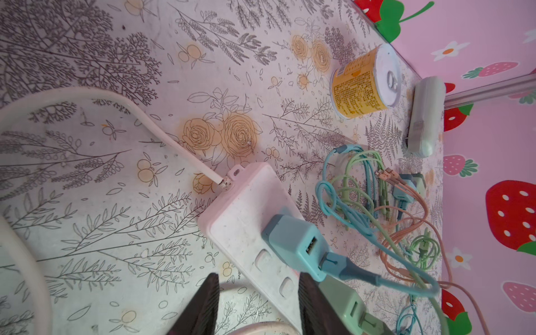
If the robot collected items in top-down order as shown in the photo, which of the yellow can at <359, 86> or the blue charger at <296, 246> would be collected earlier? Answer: the yellow can
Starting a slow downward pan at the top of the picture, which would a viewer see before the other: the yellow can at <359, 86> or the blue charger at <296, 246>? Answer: the yellow can
